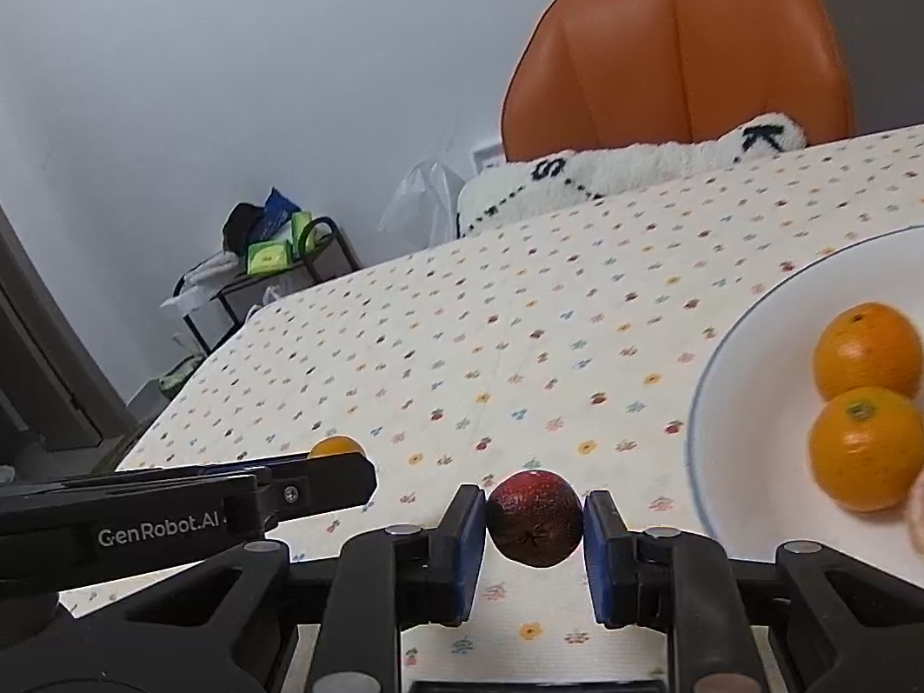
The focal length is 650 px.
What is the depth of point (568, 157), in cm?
76.6
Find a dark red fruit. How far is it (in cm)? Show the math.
Pixel: (534, 519)
Edges: (535, 469), (535, 567)
Apparent size = 567 - 469 = 98 px
Physical size ≈ 2.1 cm
Depth = focal length × physical size / apparent size = 650 × 2.1 / 98 = 13.9 cm
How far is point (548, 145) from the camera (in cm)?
81.6
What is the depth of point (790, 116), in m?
0.602
